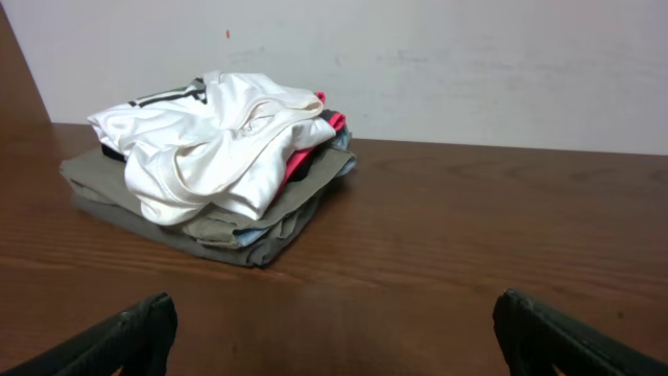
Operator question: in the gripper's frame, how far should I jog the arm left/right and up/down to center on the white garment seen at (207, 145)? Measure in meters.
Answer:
Left by 0.121 meters; down by 0.032 meters.
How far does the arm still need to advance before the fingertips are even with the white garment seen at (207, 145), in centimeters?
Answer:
23.2 centimeters.
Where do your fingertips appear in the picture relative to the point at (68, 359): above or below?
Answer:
Above.
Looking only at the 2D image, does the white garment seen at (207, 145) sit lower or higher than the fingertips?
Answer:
Higher.
